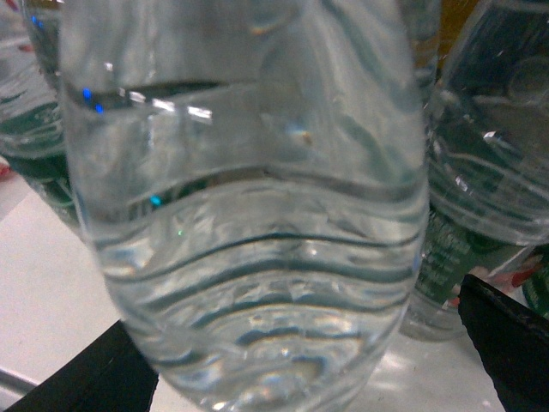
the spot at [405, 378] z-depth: 19 cm
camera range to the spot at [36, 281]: 25 cm
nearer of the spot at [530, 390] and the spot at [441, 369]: the spot at [530, 390]
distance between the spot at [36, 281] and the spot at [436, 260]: 27 cm
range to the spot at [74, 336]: 22 cm
